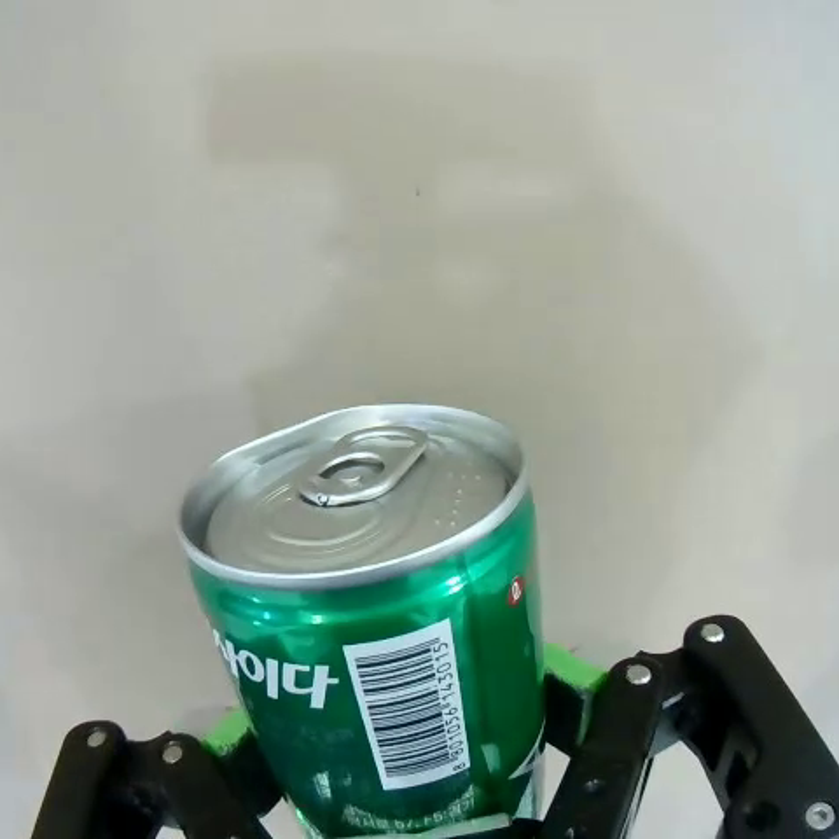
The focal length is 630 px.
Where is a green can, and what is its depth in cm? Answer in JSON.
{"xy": [357, 540], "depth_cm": 9.0}
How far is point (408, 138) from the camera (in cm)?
11.9
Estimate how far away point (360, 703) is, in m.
0.09
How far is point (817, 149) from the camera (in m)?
0.12
